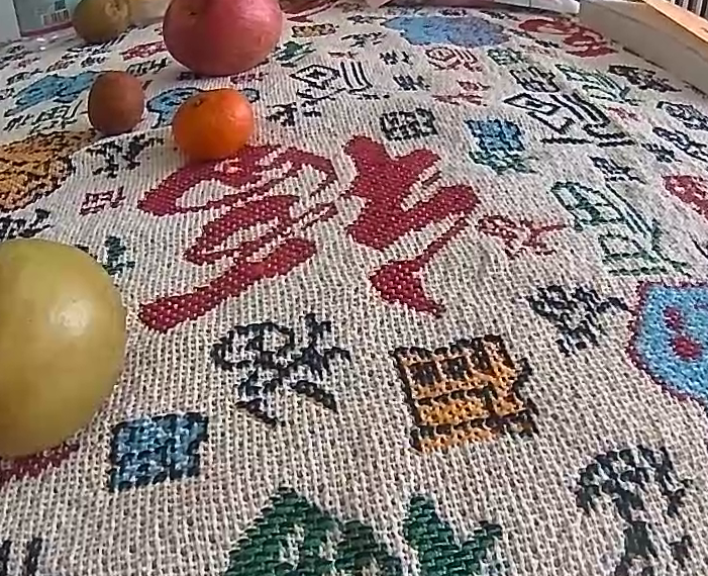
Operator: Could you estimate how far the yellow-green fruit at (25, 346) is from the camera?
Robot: It's about 11.7 centimetres away.
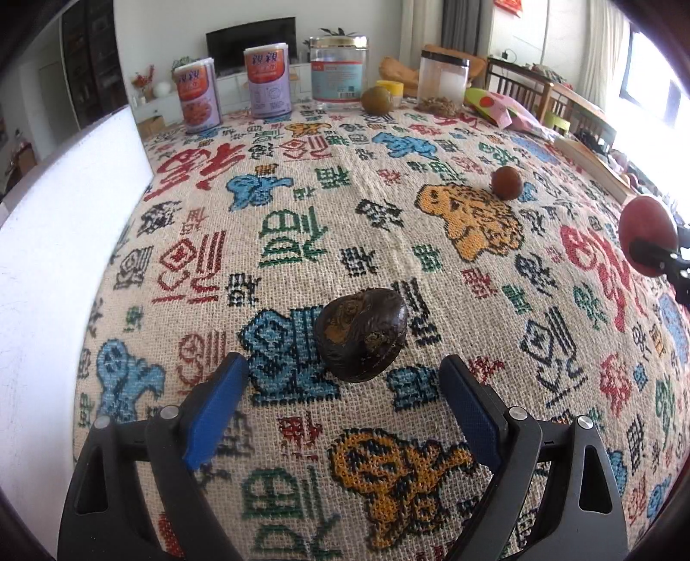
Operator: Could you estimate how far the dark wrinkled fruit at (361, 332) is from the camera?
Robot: It's about 9.8 centimetres away.
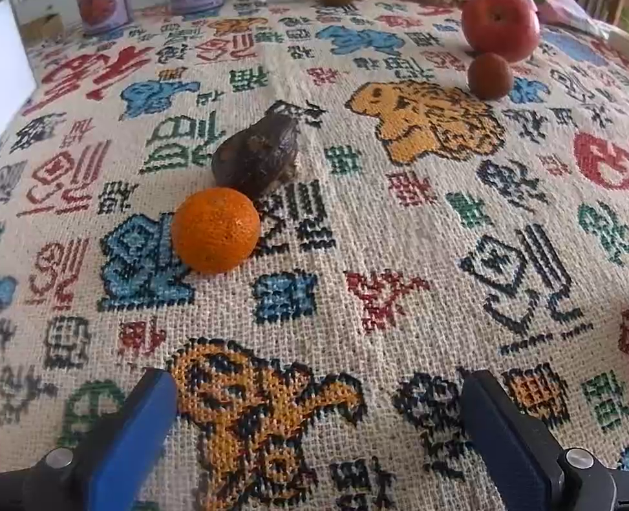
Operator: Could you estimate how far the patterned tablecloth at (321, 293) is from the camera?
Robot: It's about 13.7 centimetres away.
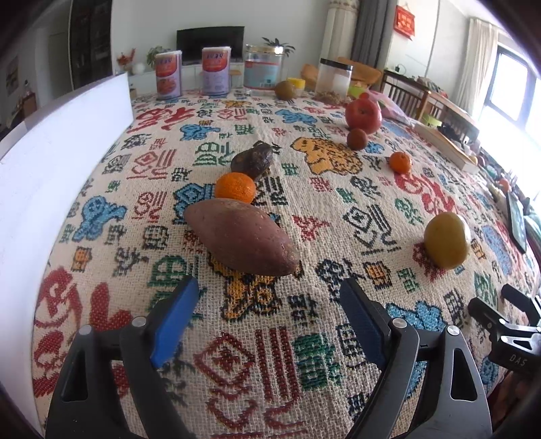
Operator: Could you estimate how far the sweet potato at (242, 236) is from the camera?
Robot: It's about 11.1 centimetres away.
